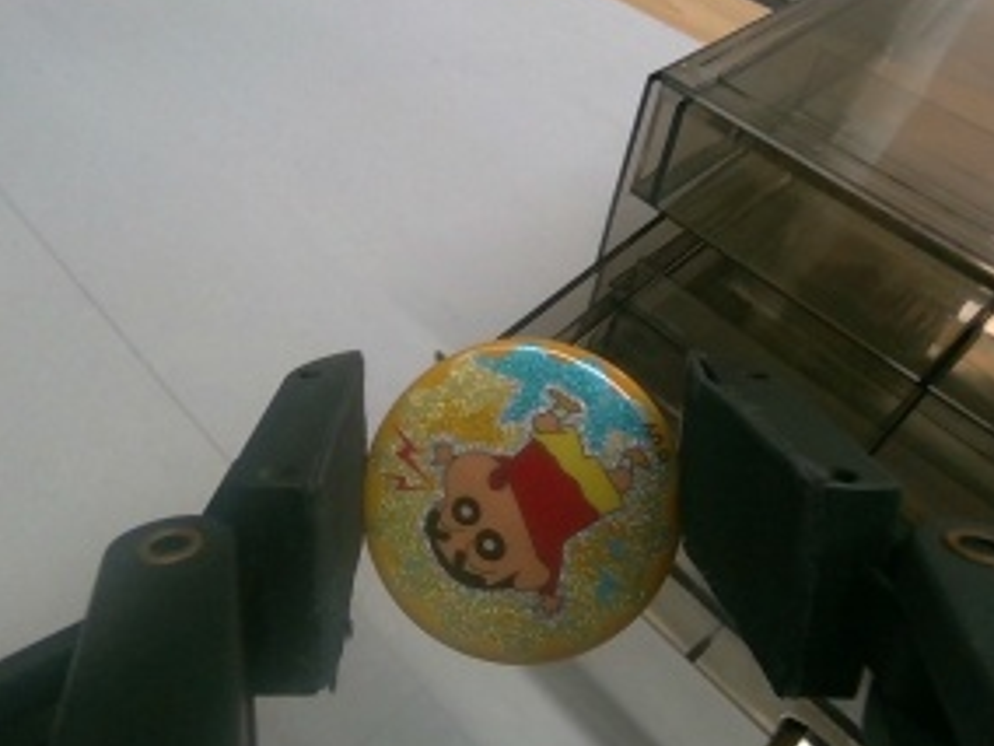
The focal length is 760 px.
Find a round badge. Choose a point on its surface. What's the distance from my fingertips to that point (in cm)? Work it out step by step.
Where the fingertips would meet: pixel (517, 415), depth ≈ 11.2 cm
Round badge: pixel (523, 527), depth ≈ 8.4 cm
Forward = object depth - fingertip depth = 8.4 - 11.2 = -2.8 cm
Right of the fingertips ≈ -0.2 cm
Down from the fingertips ≈ 1.1 cm
Total distance = √(forward² + right² + down²) = √((-2.8)² + (-0.2)² + 1.1²) = 3.0 cm
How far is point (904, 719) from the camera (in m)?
0.07
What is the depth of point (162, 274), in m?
0.26
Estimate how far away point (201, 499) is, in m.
0.21
